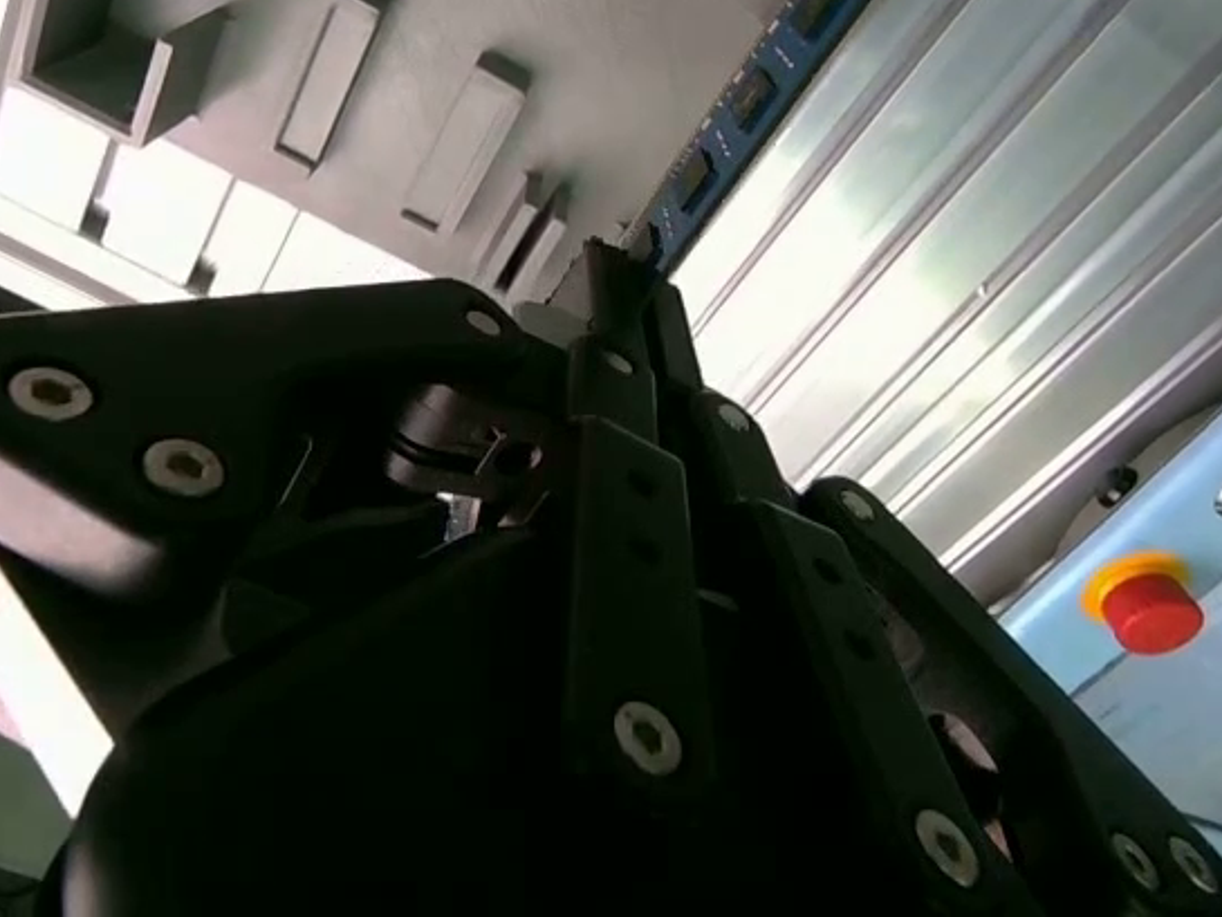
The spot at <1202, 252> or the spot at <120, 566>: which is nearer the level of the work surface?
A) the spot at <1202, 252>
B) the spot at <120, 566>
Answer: A
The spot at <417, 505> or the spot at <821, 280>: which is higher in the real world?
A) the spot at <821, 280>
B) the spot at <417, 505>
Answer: B
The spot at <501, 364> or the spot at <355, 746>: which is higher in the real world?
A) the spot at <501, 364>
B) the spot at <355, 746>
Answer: B
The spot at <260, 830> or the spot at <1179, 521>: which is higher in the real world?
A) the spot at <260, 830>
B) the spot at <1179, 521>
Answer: A
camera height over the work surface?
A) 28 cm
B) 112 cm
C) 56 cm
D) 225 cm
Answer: A
